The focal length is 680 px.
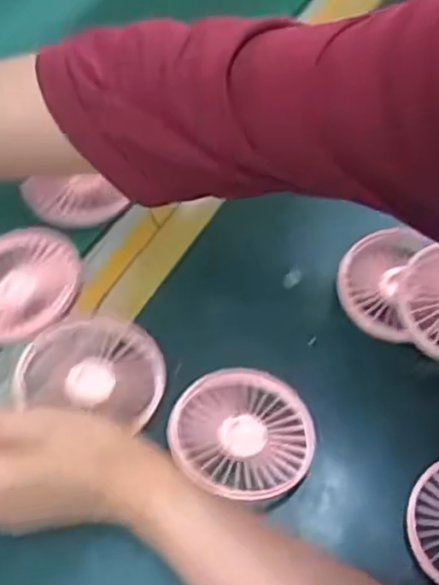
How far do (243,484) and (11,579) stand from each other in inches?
5.64

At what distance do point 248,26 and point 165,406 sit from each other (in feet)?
0.754

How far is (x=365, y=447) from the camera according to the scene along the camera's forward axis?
448 mm

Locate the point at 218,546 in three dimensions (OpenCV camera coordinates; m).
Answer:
(-0.001, 0.136, 0.352)

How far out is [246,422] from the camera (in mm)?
423

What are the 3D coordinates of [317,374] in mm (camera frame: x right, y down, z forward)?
(69, 58, 465)

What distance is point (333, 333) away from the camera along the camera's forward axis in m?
0.474

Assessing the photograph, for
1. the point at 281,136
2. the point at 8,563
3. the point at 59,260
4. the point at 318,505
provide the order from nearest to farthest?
the point at 281,136 → the point at 8,563 → the point at 318,505 → the point at 59,260

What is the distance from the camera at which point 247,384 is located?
0.443 m

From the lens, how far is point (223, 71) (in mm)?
369

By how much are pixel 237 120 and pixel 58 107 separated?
0.364 ft

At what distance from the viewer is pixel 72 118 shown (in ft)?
1.338

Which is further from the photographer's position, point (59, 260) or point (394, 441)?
point (59, 260)

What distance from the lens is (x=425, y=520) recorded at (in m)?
0.393

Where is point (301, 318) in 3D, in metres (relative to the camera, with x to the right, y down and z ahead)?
(0.059, 0.019, 0.481)

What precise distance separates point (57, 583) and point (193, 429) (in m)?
0.119

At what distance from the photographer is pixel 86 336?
461mm

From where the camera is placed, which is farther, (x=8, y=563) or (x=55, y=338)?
(x=55, y=338)

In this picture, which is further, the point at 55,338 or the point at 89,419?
the point at 55,338

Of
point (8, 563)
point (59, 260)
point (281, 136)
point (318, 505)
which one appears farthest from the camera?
point (59, 260)

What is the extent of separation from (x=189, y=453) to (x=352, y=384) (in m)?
0.129

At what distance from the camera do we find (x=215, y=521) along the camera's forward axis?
361 millimetres

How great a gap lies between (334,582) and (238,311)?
0.666 ft
